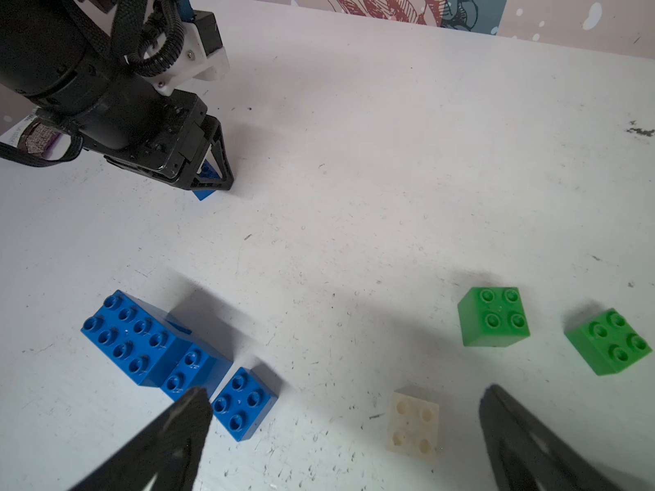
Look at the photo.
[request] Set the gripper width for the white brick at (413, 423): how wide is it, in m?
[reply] 0.03 m
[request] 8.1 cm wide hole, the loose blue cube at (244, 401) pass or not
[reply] yep
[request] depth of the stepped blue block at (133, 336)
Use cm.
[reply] 18 cm
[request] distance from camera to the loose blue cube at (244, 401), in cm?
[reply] 19 cm
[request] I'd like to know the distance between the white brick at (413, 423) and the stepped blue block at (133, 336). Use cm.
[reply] 19 cm
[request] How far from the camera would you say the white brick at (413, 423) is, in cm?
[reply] 18 cm
